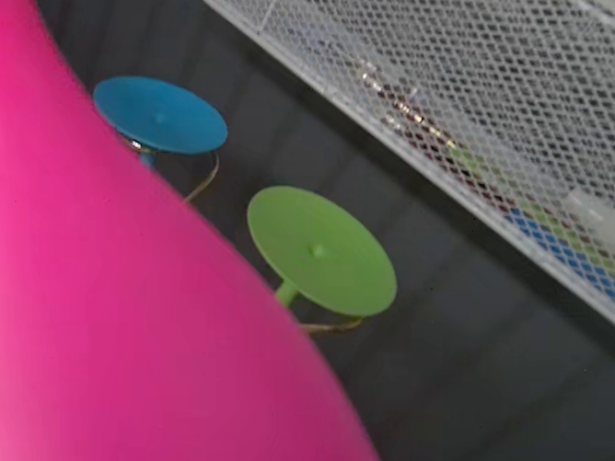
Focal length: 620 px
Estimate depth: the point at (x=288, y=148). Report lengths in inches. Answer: I'd say 22.8 inches.
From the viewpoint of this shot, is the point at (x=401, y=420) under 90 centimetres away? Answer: yes
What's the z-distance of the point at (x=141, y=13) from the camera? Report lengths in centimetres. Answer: That's 59.9 centimetres.
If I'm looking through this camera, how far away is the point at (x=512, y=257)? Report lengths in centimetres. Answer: Roughly 52.4 centimetres.
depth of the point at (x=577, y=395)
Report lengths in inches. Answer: Close to 21.2 inches.
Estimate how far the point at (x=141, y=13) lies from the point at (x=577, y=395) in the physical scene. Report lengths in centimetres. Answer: I'd say 47.7 centimetres.
